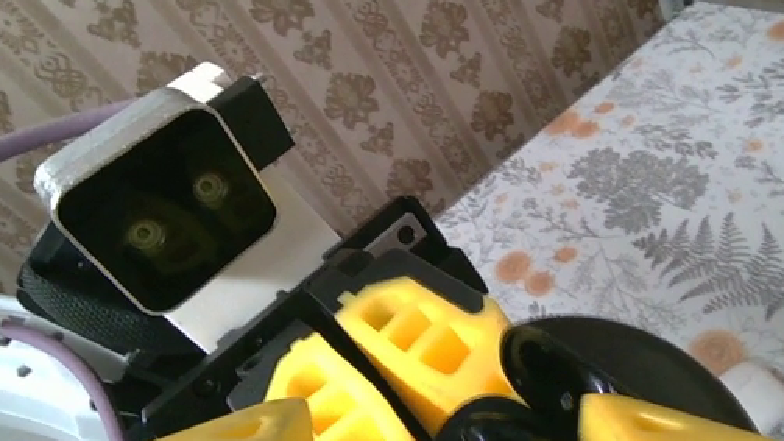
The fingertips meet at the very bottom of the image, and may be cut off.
pointing at the black disc near column 639, row 357: required horizontal and vertical move
A. 28 mm to the right, 11 mm up
B. 28 mm to the left, 11 mm up
A.
